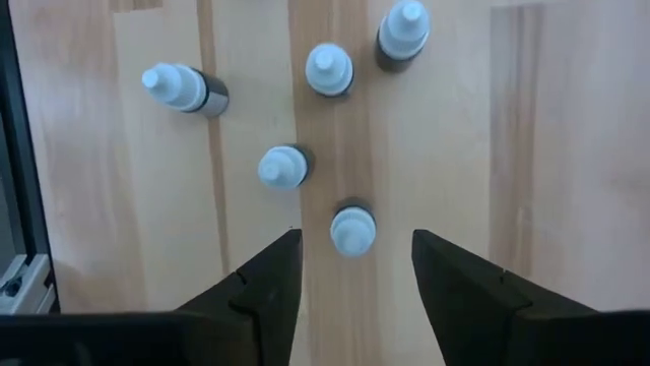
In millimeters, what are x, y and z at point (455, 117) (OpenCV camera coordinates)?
(60, -31, 151)

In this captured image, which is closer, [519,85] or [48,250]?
[519,85]

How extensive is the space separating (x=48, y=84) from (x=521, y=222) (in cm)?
24.6

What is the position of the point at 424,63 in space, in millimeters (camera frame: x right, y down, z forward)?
(45, -55, 149)

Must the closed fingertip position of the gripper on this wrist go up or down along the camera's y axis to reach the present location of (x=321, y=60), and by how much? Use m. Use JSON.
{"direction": "up", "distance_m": 0.060}

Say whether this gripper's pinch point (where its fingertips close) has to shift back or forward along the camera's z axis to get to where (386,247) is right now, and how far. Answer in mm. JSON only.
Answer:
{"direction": "forward", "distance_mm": 53}

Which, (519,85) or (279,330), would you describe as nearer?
(279,330)

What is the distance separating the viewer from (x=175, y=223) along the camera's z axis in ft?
0.562

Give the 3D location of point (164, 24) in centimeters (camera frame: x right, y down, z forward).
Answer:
(-7.8, -7.7, 15.8)

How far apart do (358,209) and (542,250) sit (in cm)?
9.5

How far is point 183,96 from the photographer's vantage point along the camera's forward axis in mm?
124

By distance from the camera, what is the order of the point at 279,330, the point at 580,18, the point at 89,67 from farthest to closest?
1. the point at 89,67
2. the point at 580,18
3. the point at 279,330

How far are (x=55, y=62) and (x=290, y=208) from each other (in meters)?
0.142

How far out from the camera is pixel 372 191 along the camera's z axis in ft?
0.522

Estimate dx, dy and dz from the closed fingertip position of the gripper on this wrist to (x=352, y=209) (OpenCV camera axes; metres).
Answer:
(0.000, -0.009, 0.022)

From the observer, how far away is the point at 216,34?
0.513 ft

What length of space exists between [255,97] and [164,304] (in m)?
0.122

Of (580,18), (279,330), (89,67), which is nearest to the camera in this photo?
(279,330)

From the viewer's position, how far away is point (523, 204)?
0.153 meters

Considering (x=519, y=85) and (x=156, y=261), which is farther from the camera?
(x=156, y=261)

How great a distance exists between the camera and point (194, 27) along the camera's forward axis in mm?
157

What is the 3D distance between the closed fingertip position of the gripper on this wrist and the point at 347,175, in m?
0.055

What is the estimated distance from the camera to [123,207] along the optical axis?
6.81 inches

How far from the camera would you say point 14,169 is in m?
0.176

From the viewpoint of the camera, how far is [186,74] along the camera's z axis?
12.5 cm

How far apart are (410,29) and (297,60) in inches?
2.49
